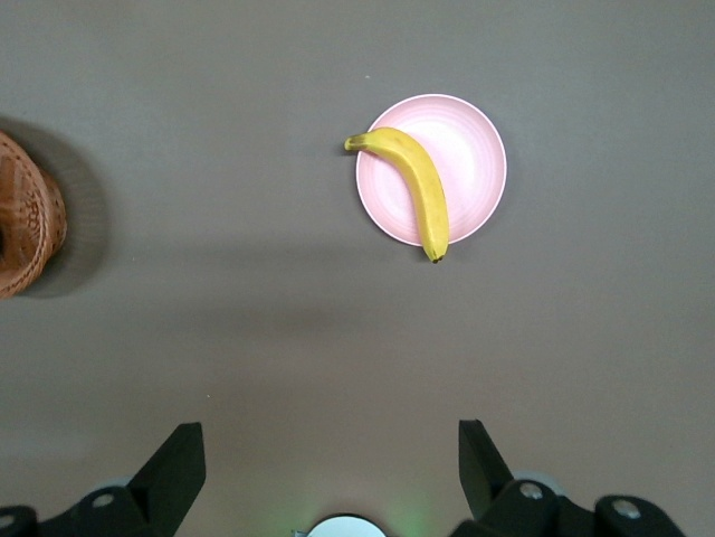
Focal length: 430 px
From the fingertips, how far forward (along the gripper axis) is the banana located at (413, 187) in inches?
16.0

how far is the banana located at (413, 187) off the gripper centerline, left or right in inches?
right 3.3

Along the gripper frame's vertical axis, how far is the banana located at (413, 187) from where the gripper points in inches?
up 4.7

